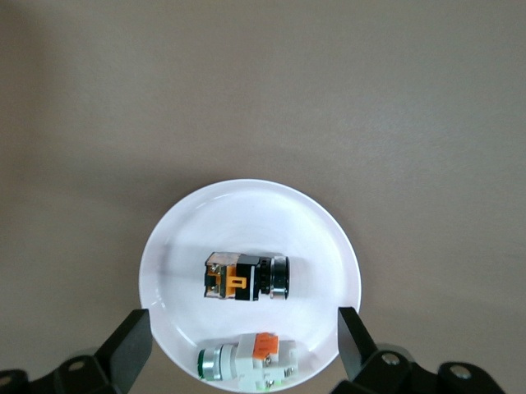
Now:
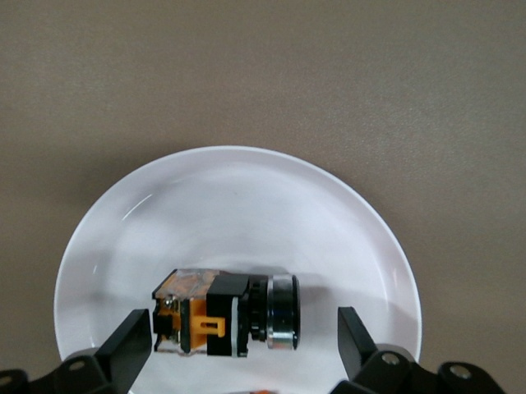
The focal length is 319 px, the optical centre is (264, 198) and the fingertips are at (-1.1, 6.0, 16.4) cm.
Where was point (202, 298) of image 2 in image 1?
[234, 266]
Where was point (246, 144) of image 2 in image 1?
[261, 177]
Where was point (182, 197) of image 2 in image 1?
[219, 207]
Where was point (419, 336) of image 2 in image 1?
[360, 294]
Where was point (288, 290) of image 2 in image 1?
[283, 264]
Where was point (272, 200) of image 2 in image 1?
[275, 211]
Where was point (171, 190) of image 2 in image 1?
[213, 203]
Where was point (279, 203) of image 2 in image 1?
[279, 213]
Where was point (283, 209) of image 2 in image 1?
[281, 217]
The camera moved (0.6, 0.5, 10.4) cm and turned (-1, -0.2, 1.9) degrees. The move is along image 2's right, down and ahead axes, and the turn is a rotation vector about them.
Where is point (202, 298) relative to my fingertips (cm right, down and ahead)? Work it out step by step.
In image 1: (234, 266)
Lens distortion: small
With the camera's turn undone = (234, 266) rotated by (1, 0.2, -1.9) degrees = (237, 261)
Parallax in y = 261 - 298 = -37 px
Pixels from centre = 261 - 198 = 63 px
Depth = (focal length * move down - pixels from centre * move ahead) / parallax = (319 * 0.5 - 63 * 10.4) / (-37) = (159.5 - 655.2) / (-37) = -495.7 / (-37) = 13.4 cm
Right of the camera = (x - centre x) * depth / focal length = (202 - 264) * 13.4 / 319 = -2.6 cm
Down from the camera = (y - centre y) * depth / focal length = (298 - 198) * 13.4 / 319 = 4.2 cm
Offset = (right, down, depth) - fingertips = (-2.6, 4.2, 13.4) - (-1.1, 6.0, 16.4) = (-1.5, -1.8, -3.0) cm
Between the fingers? no
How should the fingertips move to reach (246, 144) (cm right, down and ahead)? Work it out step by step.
In image 1: (261, 177)
Lens distortion: small
With the camera's turn undone = (261, 177) rotated by (1, 0.2, -1.9) degrees = (261, 171)
Parallax in y = 171 - 144 = 27 px
Pixels from centre = 171 - 198 = -27 px
Depth = (focal length * move down - pixels from centre * move ahead) / parallax = (319 * 0.5 - (-27) * 10.4) / 27 = (159.5 - (-280.8)) / 27 = 440.3 / 27 = 16.3 cm
Right of the camera = (x - centre x) * depth / focal length = (246 - 264) * 16.3 / 319 = -0.9 cm
Down from the camera = (y - centre y) * depth / focal length = (144 - 198) * 16.3 / 319 = -2.8 cm
Offset = (right, down, depth) - fingertips = (-0.9, -2.8, 16.3) - (-1.1, 6.0, 16.4) = (0.2, -8.8, -0.1) cm
Between the fingers? no
